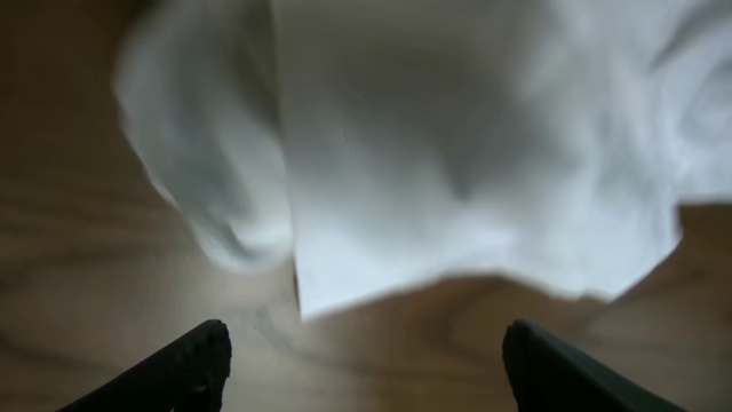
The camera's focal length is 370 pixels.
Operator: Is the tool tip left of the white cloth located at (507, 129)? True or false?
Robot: true
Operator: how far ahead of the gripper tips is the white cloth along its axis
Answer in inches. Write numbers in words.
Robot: four inches
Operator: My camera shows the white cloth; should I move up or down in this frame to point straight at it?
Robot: up
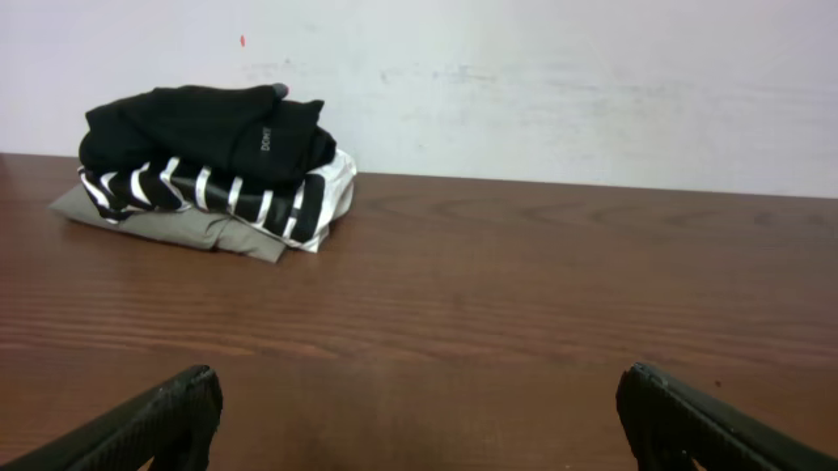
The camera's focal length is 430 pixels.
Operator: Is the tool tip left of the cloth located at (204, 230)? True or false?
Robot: false
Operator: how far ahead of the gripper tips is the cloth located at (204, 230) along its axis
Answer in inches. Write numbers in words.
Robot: eleven inches
